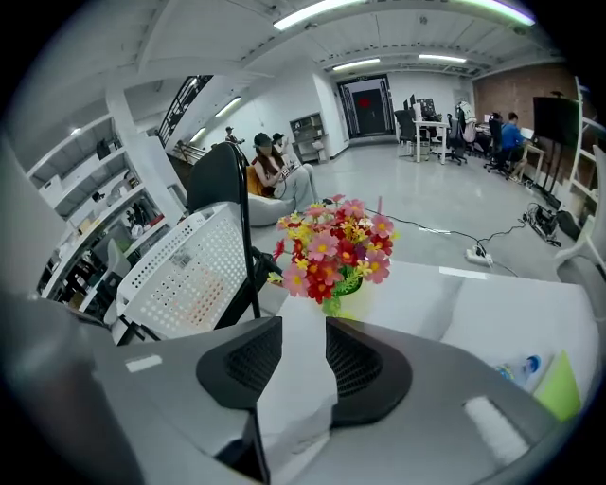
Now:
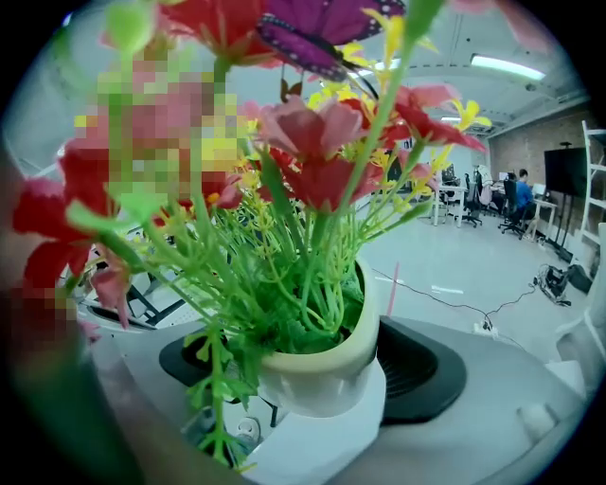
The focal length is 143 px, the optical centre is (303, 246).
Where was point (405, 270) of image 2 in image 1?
[389, 203]
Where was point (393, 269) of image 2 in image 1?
[376, 202]
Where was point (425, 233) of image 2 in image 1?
[408, 169]
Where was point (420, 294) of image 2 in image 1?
[406, 222]
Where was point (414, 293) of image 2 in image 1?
[399, 222]
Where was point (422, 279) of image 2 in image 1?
[407, 210]
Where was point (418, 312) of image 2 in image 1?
[406, 239]
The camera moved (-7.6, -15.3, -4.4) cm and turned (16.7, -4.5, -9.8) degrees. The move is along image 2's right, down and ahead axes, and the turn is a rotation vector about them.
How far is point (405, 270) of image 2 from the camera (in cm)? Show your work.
In image 1: (389, 203)
Lens distortion: too large to triangulate
Estimated depth ≈ 127.1 cm
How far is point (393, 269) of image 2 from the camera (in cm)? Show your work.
In image 1: (376, 202)
Lens distortion: too large to triangulate
Estimated depth ≈ 133.2 cm
